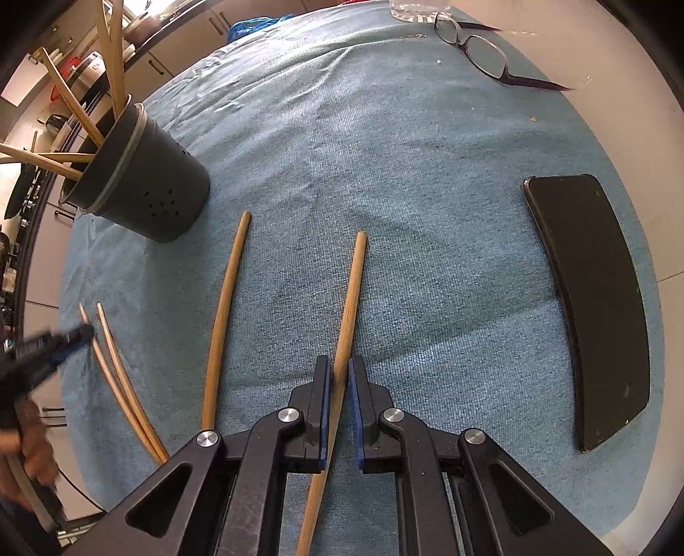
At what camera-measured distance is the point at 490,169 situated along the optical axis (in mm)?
125

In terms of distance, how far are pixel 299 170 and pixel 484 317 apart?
13.9 cm

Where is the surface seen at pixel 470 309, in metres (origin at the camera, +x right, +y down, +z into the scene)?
(0.065, 0.007, 0.117)

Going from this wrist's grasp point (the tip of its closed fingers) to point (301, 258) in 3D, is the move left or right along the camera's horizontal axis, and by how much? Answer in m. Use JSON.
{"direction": "left", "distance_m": 0.021}

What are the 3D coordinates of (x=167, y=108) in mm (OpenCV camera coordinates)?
(-242, -266, 242)

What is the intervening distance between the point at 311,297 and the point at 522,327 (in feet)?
0.368

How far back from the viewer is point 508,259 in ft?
0.379

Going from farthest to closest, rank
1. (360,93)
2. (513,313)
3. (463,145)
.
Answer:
(360,93), (463,145), (513,313)

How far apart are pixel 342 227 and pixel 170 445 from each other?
19.9 centimetres

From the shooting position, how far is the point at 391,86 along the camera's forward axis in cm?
15.3

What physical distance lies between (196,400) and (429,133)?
0.757ft

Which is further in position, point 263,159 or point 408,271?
point 263,159

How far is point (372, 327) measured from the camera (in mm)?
128

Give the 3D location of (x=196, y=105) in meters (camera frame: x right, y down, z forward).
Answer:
(-0.166, -0.225, 0.216)

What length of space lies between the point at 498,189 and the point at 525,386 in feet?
0.359

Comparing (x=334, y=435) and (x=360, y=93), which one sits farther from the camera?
(x=360, y=93)

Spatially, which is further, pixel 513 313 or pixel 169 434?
pixel 169 434

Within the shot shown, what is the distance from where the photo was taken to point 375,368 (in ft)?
0.405

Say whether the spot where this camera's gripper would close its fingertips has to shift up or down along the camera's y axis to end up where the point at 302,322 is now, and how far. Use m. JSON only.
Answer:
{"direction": "up", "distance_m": 0.022}

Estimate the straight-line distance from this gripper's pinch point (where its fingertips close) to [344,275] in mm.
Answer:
47

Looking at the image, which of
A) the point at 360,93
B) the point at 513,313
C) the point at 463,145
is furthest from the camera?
the point at 360,93

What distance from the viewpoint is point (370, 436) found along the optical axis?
0.228 ft

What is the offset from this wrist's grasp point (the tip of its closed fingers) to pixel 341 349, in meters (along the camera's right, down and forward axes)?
(0.001, -0.010, -0.004)

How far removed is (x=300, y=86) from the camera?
175 millimetres

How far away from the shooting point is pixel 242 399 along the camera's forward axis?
0.450 ft

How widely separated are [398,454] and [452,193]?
130mm

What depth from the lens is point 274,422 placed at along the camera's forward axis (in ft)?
0.232
